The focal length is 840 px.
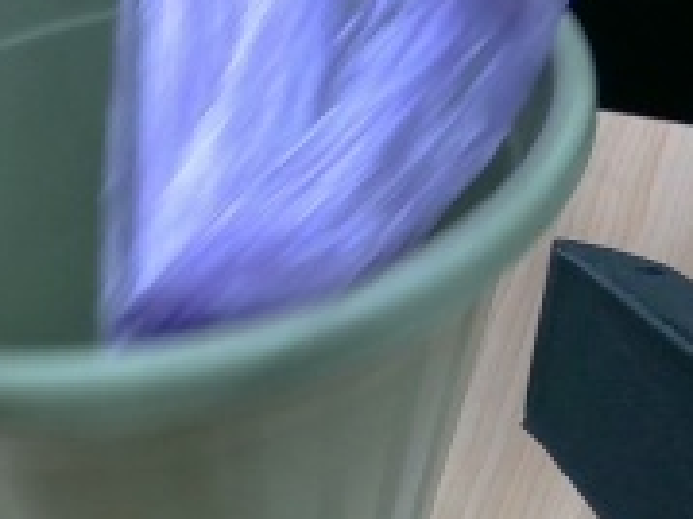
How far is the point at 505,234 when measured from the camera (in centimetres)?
15.7

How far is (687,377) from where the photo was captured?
0.085m

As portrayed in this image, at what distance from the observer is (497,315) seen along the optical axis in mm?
422

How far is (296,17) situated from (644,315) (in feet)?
0.303

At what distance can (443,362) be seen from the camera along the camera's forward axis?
7.43 inches

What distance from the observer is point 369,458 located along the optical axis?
18.7 cm

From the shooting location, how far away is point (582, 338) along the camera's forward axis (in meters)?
0.101

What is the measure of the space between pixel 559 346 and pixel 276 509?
0.092 meters

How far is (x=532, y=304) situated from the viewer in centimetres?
42.8

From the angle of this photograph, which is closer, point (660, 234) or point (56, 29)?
point (56, 29)

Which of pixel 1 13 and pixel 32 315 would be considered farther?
pixel 32 315

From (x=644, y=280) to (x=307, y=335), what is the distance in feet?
0.184

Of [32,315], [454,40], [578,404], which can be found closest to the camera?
[578,404]

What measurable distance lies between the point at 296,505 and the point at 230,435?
3.7 cm

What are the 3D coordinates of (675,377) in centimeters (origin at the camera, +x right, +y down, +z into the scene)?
(3.0, 1.1, 8.6)

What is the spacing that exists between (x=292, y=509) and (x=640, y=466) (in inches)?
4.06

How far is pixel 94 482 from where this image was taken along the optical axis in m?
0.152

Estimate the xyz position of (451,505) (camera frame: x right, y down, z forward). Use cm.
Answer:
(3.9, 9.6, 34.0)

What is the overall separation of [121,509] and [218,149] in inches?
2.88

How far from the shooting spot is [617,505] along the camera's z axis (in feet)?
0.315

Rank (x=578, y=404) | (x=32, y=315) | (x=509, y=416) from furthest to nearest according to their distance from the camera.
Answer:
(x=509, y=416) → (x=32, y=315) → (x=578, y=404)

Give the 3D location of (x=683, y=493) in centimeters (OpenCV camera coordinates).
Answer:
(3.1, 2.2, 8.6)

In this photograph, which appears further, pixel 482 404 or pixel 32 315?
pixel 482 404
